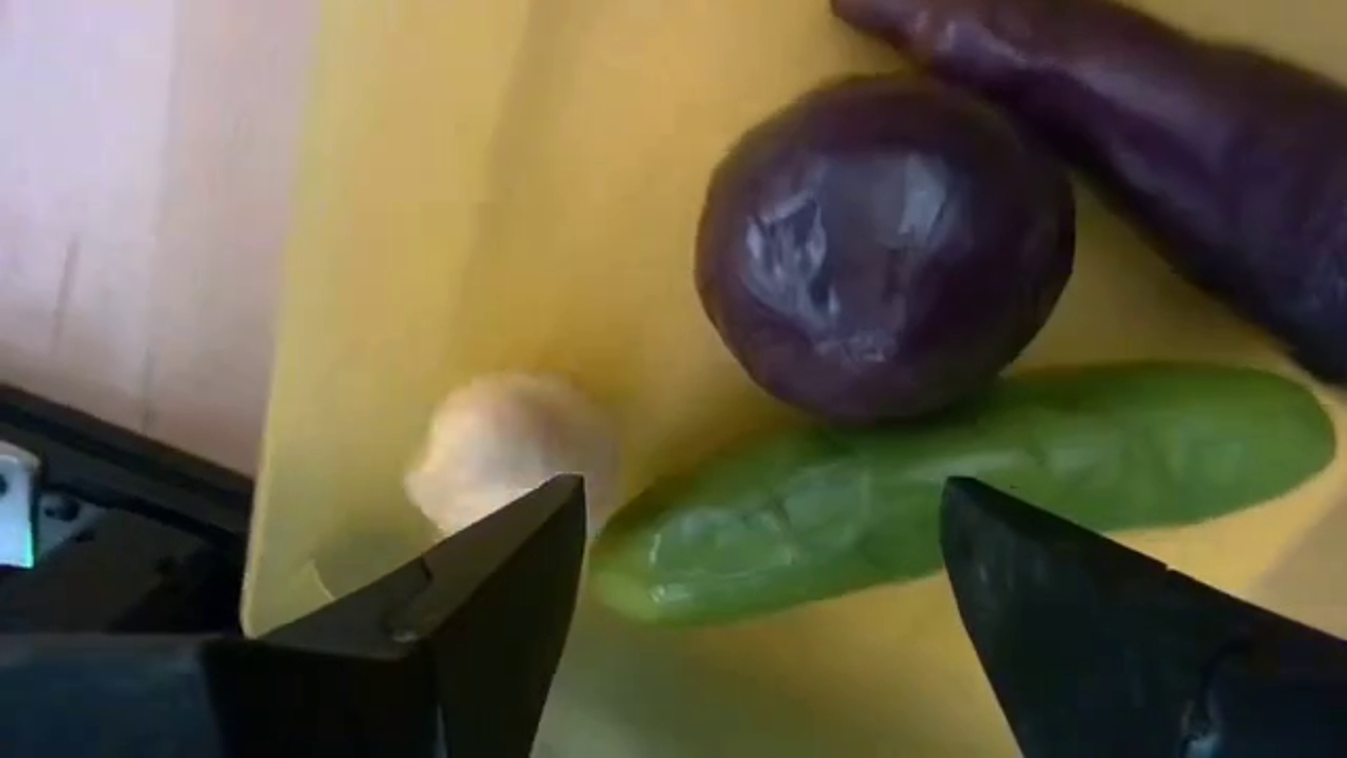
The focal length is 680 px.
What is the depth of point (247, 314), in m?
0.184
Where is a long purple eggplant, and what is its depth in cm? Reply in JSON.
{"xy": [1194, 123], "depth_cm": 10.3}
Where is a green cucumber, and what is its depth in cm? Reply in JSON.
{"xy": [1139, 443], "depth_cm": 13.1}
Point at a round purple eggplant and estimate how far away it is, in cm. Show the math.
Pixel: (887, 234)
Edge pixels: (752, 374), (1005, 121)
Apparent size = √((1005 − 752)² + (374 − 121)²) = 358 px
Real size ≈ 5.7 cm
Distance from the camera = focal length × real size / apparent size = 680 × 5.7 / 358 = 10.8 cm
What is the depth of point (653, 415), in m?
0.186
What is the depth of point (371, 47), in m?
0.153
